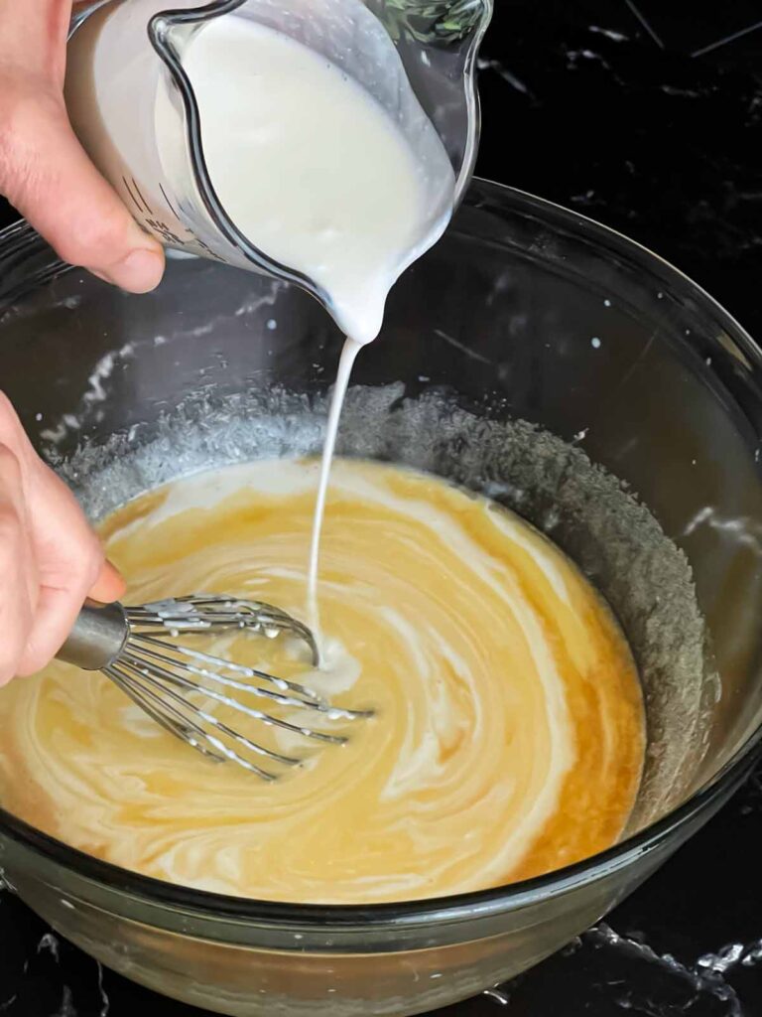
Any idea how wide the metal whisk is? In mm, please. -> 53mm.
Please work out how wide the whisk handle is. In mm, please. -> 23mm.
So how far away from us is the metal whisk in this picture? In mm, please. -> 633mm.
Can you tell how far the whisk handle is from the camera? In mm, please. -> 574mm.
